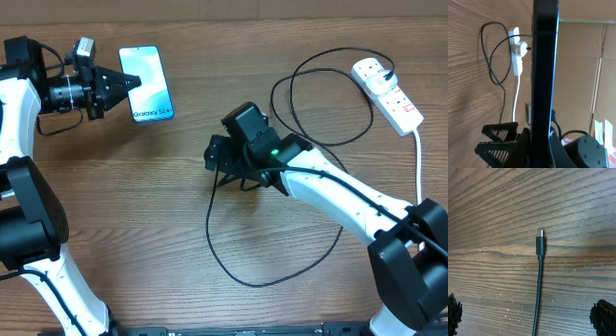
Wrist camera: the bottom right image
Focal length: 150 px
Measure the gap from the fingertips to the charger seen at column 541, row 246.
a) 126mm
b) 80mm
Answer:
b)
